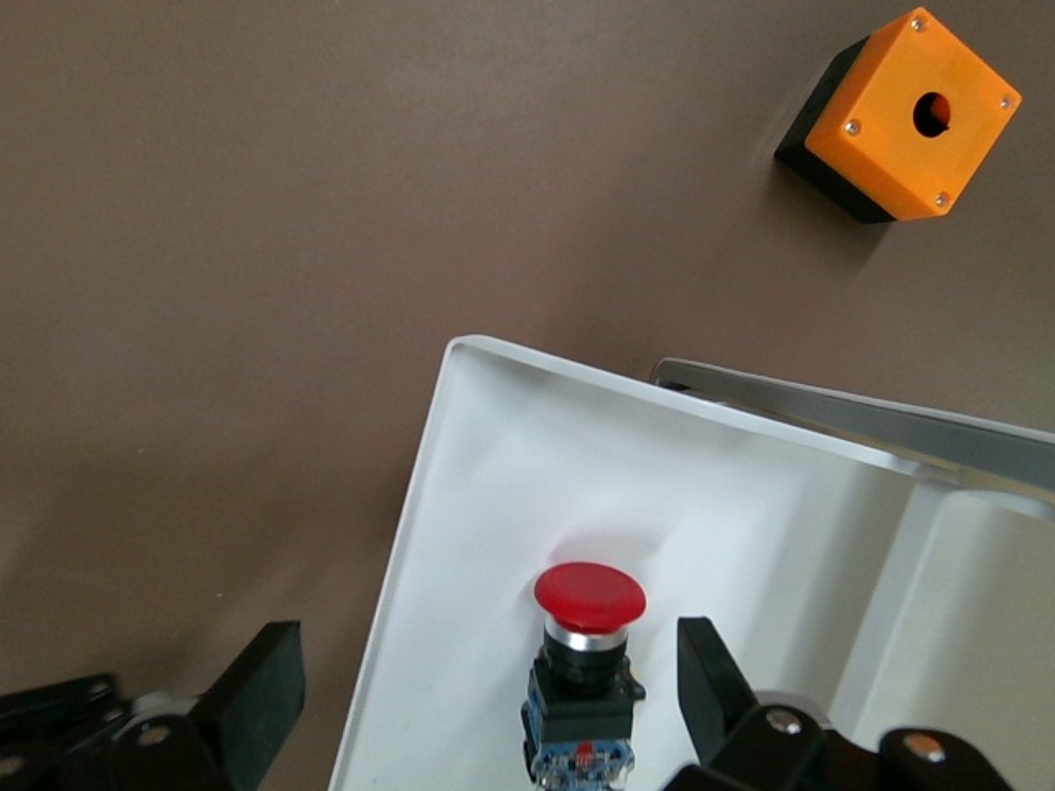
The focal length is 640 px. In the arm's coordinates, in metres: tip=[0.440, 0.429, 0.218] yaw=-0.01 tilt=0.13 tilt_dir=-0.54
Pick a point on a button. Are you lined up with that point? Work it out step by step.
Button: at (589, 663)
Where the gripper would land: (477, 531)
Gap right in the image: about 0.034 m
Gap up in the image: about -0.039 m
Image right, in the arm's axes = (cos(yaw), sin(yaw)) = (cos(-0.01), sin(-0.01)) = (1.000, -0.010)
Image up, in the arm's axes = (-sin(yaw), cos(yaw)) = (0.010, 1.000)
Move = gap right * image right + gap up * image up = 0.034 * (1.000, -0.010) + (-0.039) * (0.010, 1.000) = (0.034, -0.039) m
Target = tip + move = (0.440, 0.429) + (0.034, -0.039) = (0.474, 0.390) m
Length of the move = sqrt(0.034^2 + (-0.039)^2) = 0.052 m
Lined up (within 0.02 m)? 0.052 >= 0.02, so no
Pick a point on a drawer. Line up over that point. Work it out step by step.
Drawer: at (480, 496)
Where the gripper would land: (477, 531)
Gap right in the image: about 0.001 m
Gap up in the image: about 0.013 m
Image right, in the arm's axes = (cos(yaw), sin(yaw)) = (cos(-0.01), sin(-0.01)) = (1.000, -0.010)
Image up, in the arm's axes = (-sin(yaw), cos(yaw)) = (0.010, 1.000)
Move = gap right * image right + gap up * image up = 0.001 * (1.000, -0.010) + 0.013 * (0.010, 1.000) = (0.001, 0.013) m
Target = tip + move = (0.440, 0.429) + (0.001, 0.013) = (0.441, 0.442) m
Length of the move = sqrt(0.001^2 + 0.013^2) = 0.013 m
Lined up already (within 0.02 m)? 0.013 < 0.02, so yes
